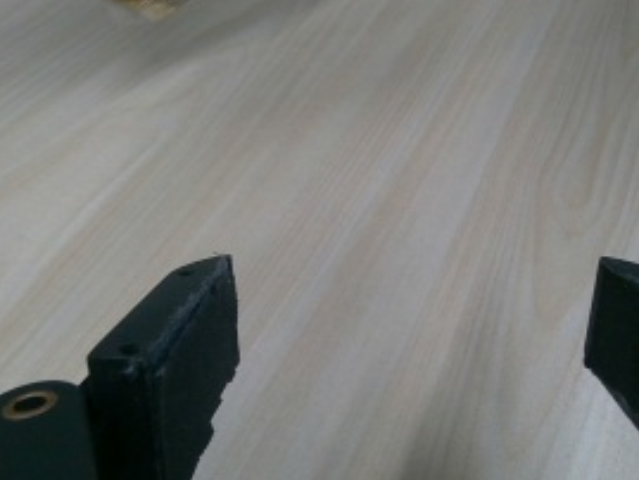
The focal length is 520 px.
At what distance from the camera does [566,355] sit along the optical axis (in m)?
0.148

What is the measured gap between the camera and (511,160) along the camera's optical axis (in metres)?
0.198

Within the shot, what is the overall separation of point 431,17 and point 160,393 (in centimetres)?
24.5

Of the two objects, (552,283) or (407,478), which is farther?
(552,283)

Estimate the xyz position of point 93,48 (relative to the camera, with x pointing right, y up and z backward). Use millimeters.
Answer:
(-104, 89, -254)

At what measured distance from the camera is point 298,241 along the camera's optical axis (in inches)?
7.08

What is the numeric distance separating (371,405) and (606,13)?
24.1 centimetres

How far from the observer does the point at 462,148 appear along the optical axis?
0.203m

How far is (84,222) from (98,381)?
136mm

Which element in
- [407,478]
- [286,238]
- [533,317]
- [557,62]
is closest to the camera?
[407,478]

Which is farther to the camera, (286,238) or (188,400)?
(286,238)

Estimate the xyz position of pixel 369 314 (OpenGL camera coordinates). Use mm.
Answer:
(16, -24, -161)

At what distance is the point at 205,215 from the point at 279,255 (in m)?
0.033

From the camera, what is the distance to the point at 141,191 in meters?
0.198

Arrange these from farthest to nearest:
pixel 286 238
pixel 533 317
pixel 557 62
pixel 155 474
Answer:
pixel 557 62, pixel 286 238, pixel 533 317, pixel 155 474

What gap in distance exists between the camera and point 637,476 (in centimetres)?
12.7

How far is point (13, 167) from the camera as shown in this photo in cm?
20.9

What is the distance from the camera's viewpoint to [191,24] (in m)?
0.263

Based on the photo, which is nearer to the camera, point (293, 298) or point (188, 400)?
point (188, 400)

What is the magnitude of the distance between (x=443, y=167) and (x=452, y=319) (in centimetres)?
6.6

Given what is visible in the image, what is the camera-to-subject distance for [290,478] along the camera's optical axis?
0.134 m

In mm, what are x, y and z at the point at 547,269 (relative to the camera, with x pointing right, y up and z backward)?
(77, -10, -167)

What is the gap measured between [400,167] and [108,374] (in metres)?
0.150
